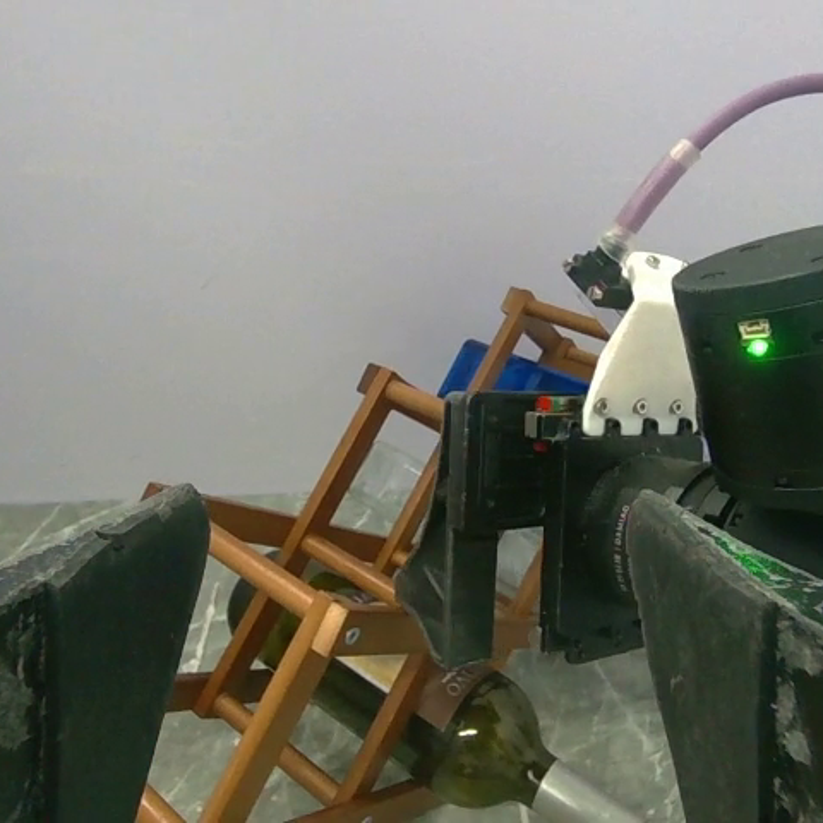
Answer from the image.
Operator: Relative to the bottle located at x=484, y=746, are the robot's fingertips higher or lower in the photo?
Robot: higher
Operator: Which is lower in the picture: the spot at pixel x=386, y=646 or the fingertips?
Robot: the spot at pixel x=386, y=646
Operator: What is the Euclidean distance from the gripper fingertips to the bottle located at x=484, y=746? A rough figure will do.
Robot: 29 centimetres
